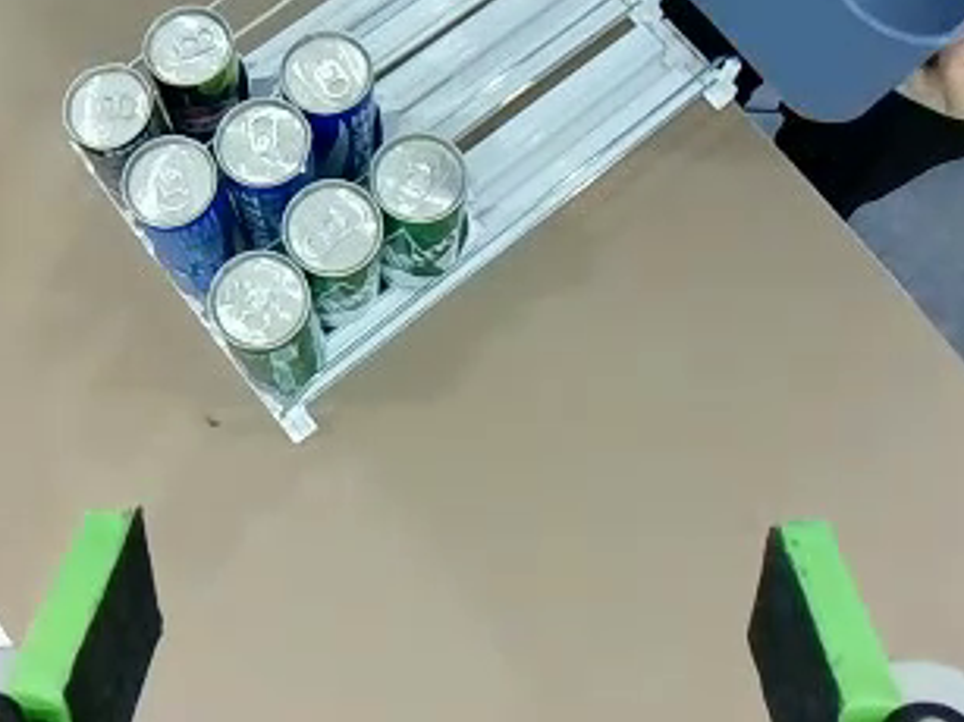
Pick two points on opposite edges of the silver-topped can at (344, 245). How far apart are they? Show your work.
Actual size ≈ 4.5 cm
Endpoints: (301, 267), (380, 228)
Apparent size = √((380 - 301)² + (267 - 228)²) = 88 px
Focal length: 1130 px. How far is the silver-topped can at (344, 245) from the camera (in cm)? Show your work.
Distance = focal length × actual size / apparent size = 1130 × 4.5 / 88 = 57.8 cm
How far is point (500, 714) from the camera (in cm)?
63.4
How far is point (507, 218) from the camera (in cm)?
72.4
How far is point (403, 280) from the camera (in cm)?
70.5
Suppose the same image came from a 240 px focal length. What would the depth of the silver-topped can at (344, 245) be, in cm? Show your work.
Distance = focal length × actual size / apparent size = 240 × 4.5 / 88 = 12.3 cm
